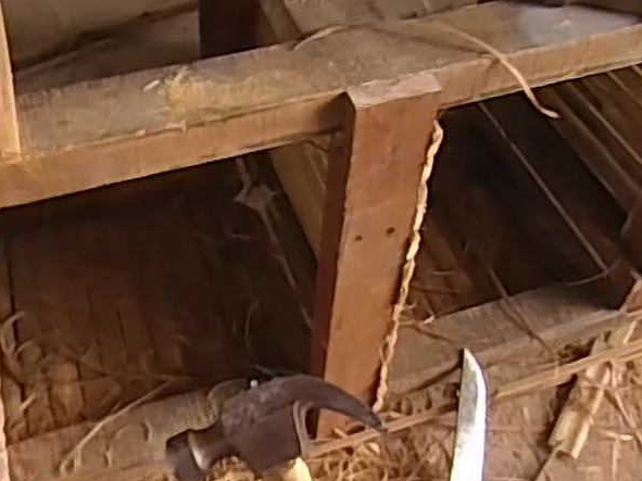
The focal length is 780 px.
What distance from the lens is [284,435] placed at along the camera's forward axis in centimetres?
46.7

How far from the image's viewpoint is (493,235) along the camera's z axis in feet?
3.476

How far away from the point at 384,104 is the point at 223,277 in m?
0.495

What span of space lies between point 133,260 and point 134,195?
0.101 meters

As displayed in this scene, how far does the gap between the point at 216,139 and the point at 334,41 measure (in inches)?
4.24

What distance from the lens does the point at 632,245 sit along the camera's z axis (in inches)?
33.77

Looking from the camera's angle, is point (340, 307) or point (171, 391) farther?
point (171, 391)

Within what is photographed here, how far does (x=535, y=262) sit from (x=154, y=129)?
67.6 cm

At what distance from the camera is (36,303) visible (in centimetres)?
91.4

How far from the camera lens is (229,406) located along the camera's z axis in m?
0.479

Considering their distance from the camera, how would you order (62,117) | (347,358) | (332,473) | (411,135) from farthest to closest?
(332,473) → (347,358) → (411,135) → (62,117)

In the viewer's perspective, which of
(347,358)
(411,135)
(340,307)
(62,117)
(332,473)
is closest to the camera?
(62,117)

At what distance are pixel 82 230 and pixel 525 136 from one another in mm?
577

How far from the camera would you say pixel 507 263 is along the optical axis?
1049 mm

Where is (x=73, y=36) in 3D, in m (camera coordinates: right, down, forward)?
(-0.400, -0.330, 1.234)

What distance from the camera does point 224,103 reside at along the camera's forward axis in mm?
469

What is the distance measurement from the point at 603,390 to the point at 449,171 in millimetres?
355

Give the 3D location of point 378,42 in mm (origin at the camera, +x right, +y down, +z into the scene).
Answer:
(38, -132, 512)

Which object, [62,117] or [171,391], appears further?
[171,391]

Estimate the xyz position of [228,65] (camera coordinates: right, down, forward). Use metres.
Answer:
(-0.060, -0.114, 0.499)

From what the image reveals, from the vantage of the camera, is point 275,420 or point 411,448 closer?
point 275,420

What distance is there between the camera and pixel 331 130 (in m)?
0.510

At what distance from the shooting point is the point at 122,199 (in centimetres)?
101.7
